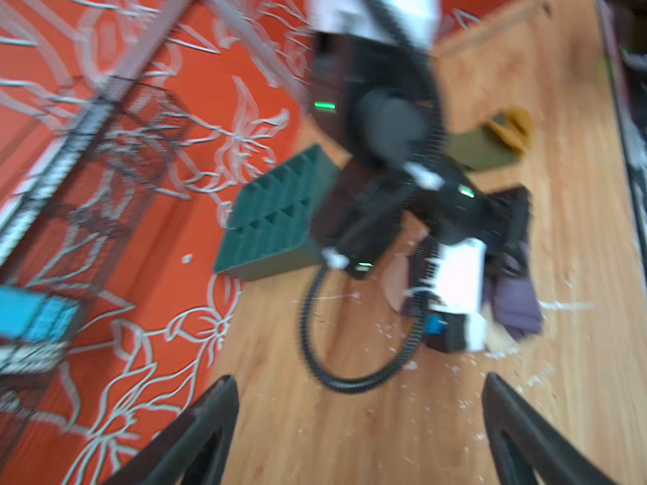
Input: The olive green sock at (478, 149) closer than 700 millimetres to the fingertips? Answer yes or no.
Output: yes
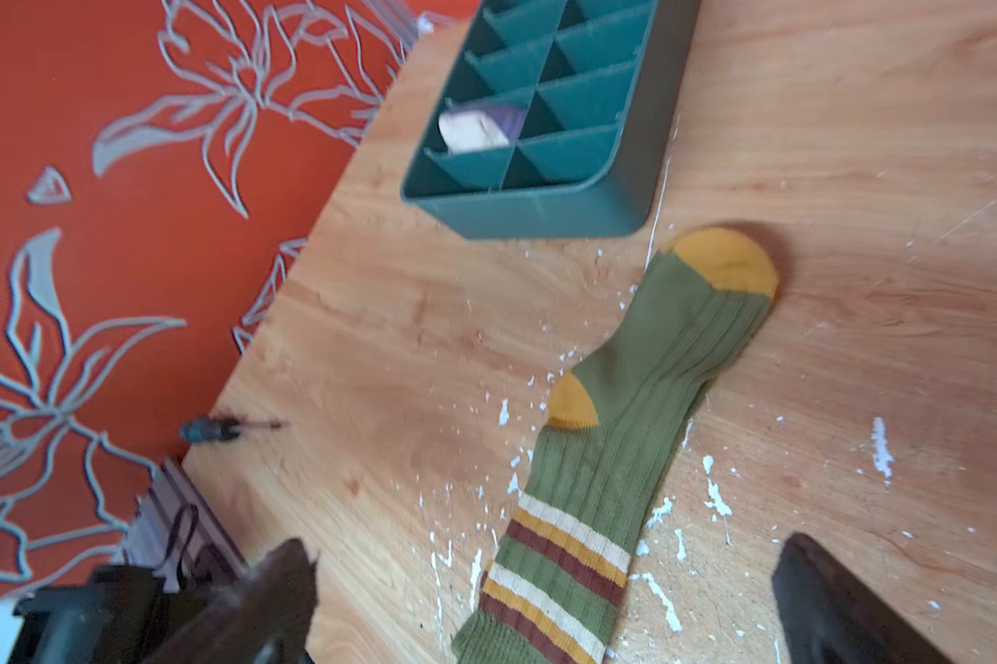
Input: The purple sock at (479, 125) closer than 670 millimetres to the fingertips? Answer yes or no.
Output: yes
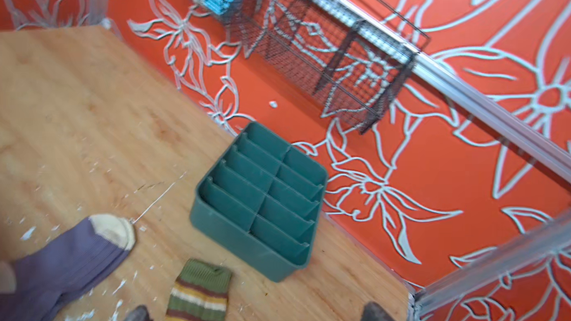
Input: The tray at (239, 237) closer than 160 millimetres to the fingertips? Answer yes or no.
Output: no
